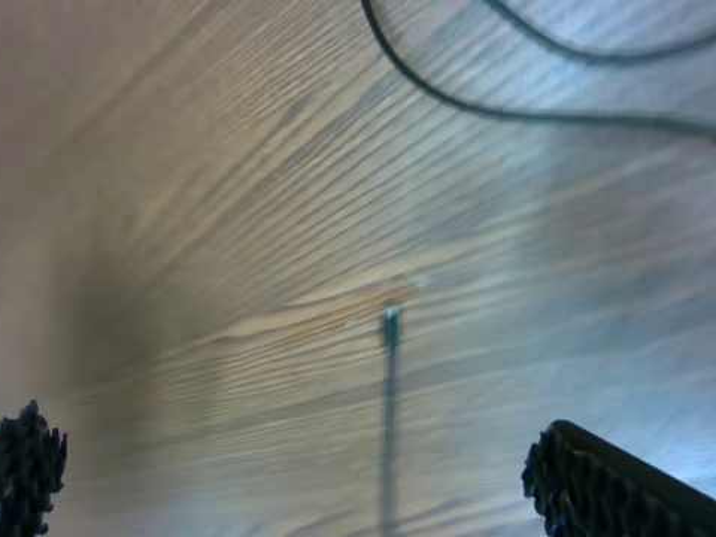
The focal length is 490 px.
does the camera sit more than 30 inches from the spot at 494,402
no
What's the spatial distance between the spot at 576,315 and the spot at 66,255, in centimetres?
approx. 43.0 centimetres
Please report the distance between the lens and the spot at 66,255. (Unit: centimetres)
approx. 43.6 centimetres
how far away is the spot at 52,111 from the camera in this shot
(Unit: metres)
approx. 0.403 metres
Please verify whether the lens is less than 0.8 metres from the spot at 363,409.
yes
